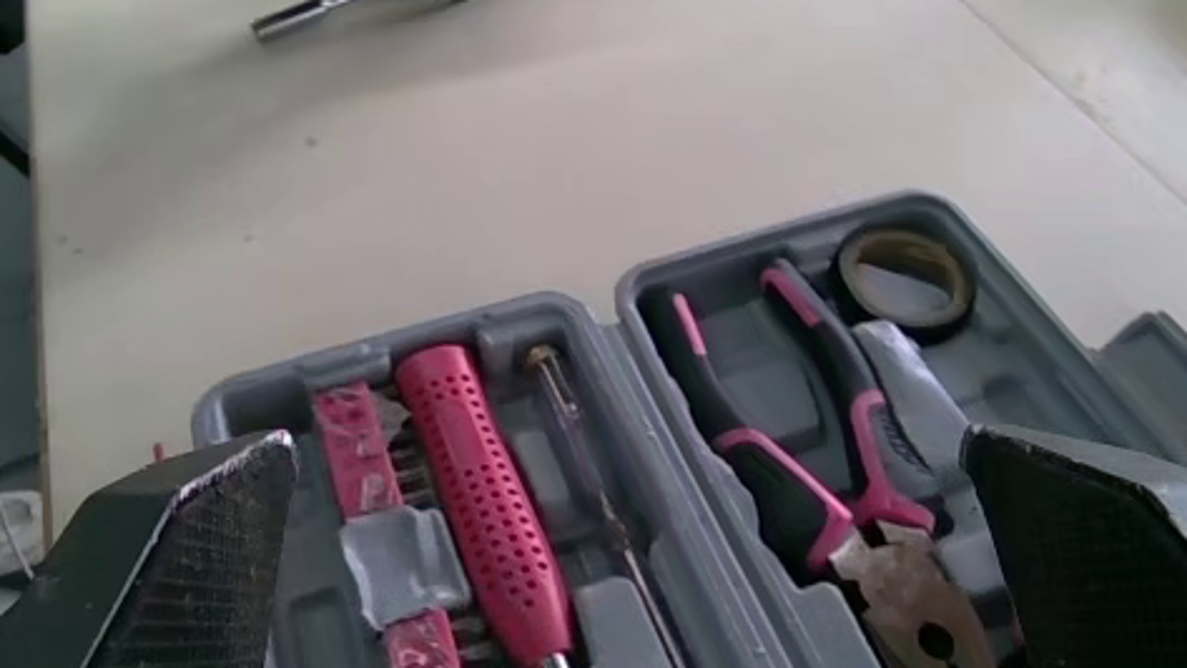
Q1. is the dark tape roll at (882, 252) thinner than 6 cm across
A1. yes

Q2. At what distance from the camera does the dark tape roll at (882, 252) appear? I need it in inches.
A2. The depth is 12.5 in.

